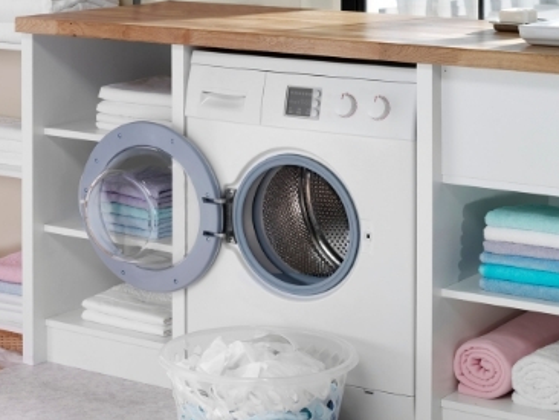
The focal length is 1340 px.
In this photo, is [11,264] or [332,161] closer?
[332,161]

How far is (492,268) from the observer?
9.77ft

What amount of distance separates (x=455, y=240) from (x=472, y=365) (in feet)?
0.94

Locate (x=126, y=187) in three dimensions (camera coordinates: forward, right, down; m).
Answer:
(3.56, -0.41, -0.06)

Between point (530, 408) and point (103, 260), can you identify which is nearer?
point (530, 408)

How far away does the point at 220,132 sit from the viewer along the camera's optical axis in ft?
10.6

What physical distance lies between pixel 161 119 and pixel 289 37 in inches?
21.9

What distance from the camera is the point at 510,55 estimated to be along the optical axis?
2.73m

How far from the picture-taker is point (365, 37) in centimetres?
301

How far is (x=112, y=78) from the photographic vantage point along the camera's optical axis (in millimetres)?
3836

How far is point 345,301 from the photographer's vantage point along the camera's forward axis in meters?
3.09

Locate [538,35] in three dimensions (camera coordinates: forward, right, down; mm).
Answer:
(2799, 543, -365)

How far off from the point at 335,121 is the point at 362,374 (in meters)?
0.59

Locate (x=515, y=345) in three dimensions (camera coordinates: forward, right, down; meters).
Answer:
(3.05, 0.54, 0.31)

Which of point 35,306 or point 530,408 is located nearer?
point 530,408

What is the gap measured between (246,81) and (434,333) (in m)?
0.75

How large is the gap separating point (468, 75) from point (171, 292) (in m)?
0.98

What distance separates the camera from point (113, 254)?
11.4 ft

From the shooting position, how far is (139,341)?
137 inches

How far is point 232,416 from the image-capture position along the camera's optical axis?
2.82 metres

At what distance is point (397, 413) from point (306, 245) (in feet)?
1.66
